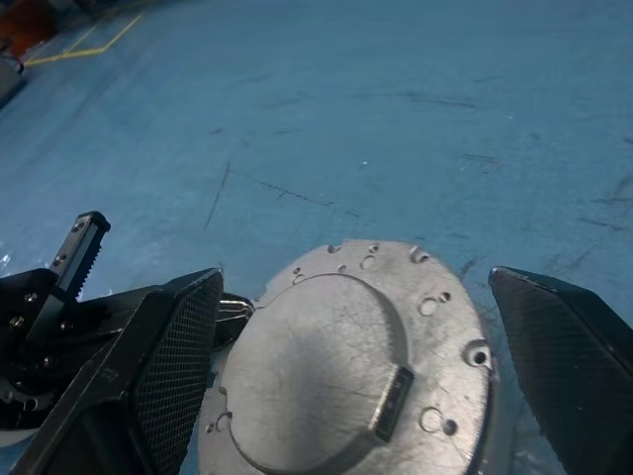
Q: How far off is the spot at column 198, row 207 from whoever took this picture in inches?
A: ~10.1 inches.
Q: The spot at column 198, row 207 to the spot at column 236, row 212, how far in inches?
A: ~1.4 inches.
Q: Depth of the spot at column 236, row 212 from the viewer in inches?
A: ~9.4 inches.
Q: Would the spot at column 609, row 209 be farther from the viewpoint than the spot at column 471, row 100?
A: No.
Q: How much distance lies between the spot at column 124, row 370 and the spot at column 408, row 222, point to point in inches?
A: ~5.8 inches.
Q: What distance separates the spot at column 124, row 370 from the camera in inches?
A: ~2.4 inches.
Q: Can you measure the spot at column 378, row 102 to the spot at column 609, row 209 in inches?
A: ~5.6 inches.
